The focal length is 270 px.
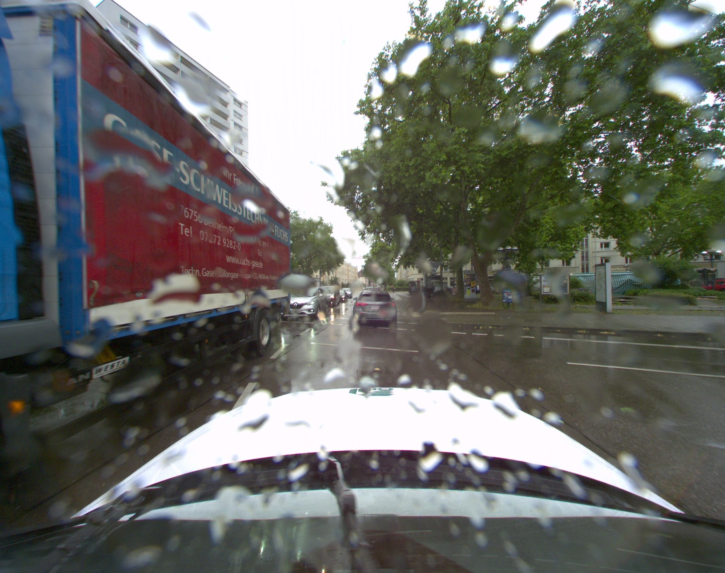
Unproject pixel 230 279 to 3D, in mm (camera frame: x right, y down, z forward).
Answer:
(-2281, -86, 4508)

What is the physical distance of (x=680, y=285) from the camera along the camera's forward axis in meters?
25.4

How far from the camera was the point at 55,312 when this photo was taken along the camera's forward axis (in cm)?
209

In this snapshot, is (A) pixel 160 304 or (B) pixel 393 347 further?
(B) pixel 393 347

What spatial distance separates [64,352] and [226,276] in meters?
2.43

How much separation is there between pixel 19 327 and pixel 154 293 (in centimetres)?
107

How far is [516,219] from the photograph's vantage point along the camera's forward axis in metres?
18.8

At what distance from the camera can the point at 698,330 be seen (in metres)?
8.65

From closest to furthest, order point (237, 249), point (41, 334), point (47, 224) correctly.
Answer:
point (41, 334), point (47, 224), point (237, 249)

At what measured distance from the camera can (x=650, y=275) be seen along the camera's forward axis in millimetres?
26142

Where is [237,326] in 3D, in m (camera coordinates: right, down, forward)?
(-2.70, 0.85, 5.63)

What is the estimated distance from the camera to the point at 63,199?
7.24 ft

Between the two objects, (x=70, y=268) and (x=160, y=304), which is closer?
(x=70, y=268)

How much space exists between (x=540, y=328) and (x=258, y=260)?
10123 mm

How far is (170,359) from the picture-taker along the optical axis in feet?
9.15

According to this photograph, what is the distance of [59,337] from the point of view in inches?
80.8

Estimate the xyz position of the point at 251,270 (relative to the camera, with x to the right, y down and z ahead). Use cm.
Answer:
(-230, -27, 538)

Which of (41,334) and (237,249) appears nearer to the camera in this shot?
(41,334)

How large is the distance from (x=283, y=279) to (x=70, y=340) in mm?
5522

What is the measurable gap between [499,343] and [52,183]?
27.9 ft

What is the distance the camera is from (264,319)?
6243mm

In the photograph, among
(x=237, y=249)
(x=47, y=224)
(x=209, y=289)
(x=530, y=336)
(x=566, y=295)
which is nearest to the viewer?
(x=47, y=224)

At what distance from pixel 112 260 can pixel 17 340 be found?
0.84m
